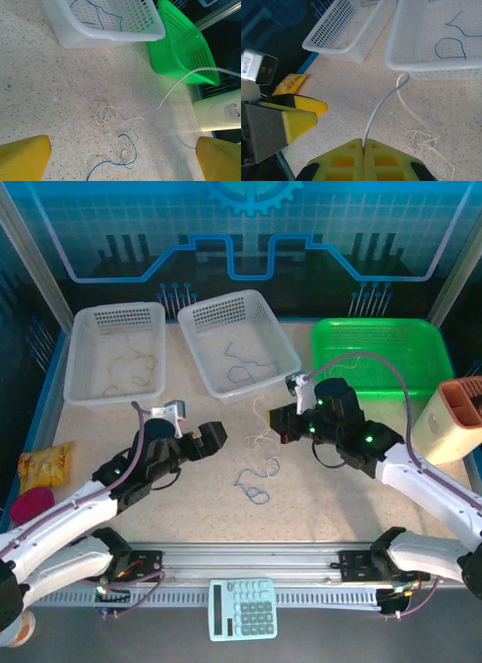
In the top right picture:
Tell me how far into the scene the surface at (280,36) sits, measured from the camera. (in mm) approximately 606 mm
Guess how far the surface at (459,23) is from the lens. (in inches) approximately 14.7 in
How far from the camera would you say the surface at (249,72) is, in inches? approximately 7.2 in
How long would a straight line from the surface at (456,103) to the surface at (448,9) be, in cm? approximately 28.7 cm
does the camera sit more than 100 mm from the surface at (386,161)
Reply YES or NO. NO
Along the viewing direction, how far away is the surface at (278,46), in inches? approximately 24.1 in
